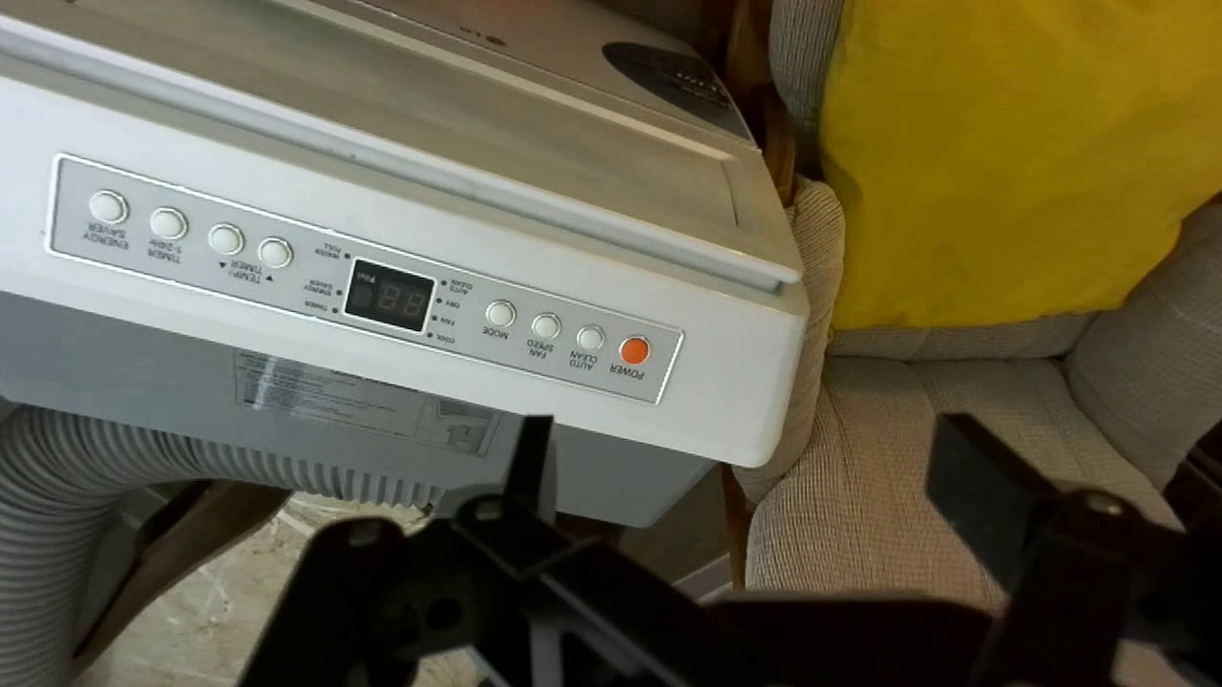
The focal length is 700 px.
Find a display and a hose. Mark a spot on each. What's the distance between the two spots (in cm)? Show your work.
Display: at (389, 299), depth ≈ 36.6 cm
Hose: at (86, 458), depth ≈ 65.4 cm
Gap across the image ≈ 39.8 cm
Depth gap = 65.4 - 36.6 = 28.8 cm
Straight-line distance = √(gap across the image² + depth gap²) = √(39.8² + 28.8²) = 49.1 cm
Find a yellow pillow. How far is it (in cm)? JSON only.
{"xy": [1013, 162], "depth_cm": 62.8}
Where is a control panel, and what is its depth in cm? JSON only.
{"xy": [291, 292], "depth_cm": 35.7}
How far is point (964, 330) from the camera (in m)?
0.925
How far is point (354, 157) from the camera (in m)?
0.354
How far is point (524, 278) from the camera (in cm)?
37.4
